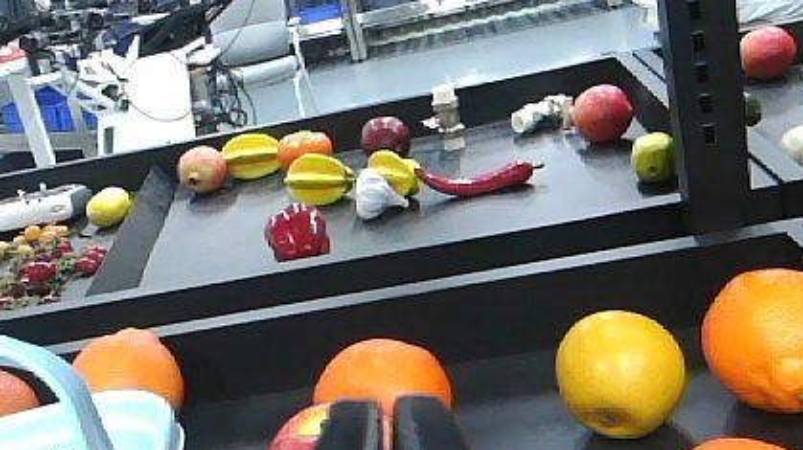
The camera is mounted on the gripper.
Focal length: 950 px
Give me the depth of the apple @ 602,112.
About 1.27 metres
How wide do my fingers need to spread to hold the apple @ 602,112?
About 0.08 metres
